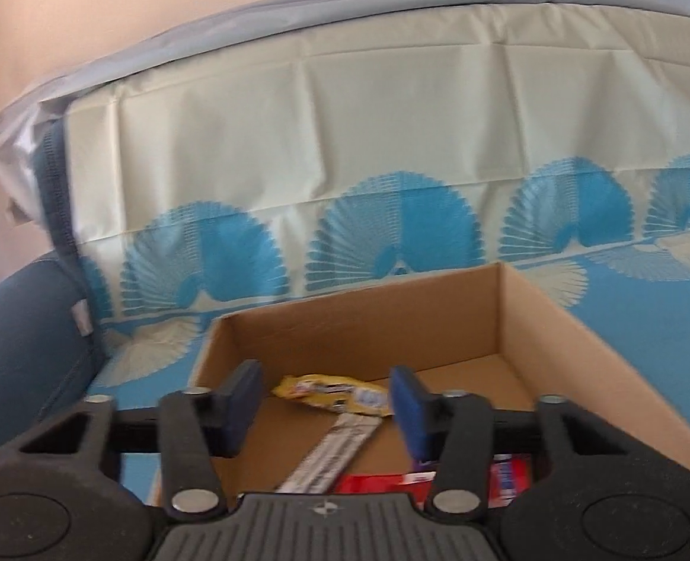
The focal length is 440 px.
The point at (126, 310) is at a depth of 638 millimetres.
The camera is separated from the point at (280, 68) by 600 millimetres.
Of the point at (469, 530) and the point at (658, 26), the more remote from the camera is the point at (658, 26).
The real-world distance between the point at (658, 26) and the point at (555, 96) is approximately 346 millimetres.
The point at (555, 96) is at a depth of 617 millimetres.
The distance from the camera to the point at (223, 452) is 90 millimetres.
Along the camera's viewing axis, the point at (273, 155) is 621 millimetres out.
